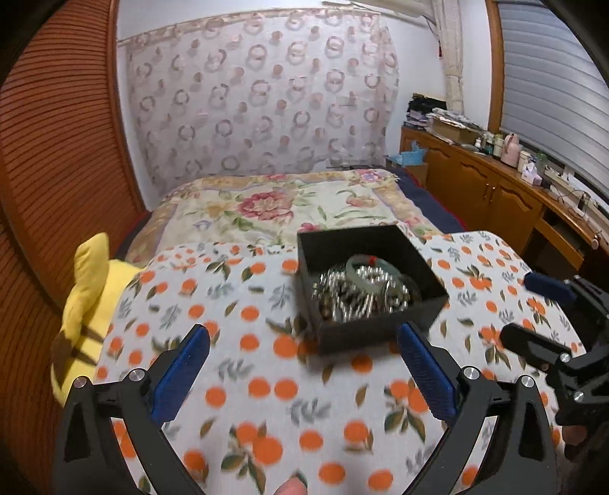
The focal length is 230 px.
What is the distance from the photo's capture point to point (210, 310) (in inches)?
9.94

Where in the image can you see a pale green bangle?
(371, 262)

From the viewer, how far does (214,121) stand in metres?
1.569

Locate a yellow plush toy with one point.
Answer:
[88,304]

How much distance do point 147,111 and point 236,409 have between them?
7.178 feet

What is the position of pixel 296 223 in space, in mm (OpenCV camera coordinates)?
(-30, -141, 913)

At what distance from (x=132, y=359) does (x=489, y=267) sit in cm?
51.6

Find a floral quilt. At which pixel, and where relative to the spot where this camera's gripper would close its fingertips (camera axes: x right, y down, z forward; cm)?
[286, 209], offset (-8.0, -25.0, 87.7)

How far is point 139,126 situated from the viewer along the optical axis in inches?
54.49

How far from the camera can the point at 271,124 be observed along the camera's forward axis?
5.559 feet

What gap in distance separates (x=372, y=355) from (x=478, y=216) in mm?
1552

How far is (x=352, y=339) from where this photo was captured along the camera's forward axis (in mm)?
197

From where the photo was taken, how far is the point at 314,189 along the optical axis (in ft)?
3.829

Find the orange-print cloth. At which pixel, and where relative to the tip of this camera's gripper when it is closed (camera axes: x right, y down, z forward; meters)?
(266,380), offset (-0.034, 0.076, 0.060)

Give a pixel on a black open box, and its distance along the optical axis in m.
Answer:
[380,324], 0.188 m

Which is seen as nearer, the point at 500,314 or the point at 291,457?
the point at 291,457

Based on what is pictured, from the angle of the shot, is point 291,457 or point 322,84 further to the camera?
point 322,84

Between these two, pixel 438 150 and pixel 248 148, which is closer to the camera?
pixel 438 150

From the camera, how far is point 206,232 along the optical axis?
2.833 feet

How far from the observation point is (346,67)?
1.440 m

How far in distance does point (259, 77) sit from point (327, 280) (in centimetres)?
190.7

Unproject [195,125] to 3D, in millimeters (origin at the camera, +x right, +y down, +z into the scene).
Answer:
(-893, -1100, 1547)
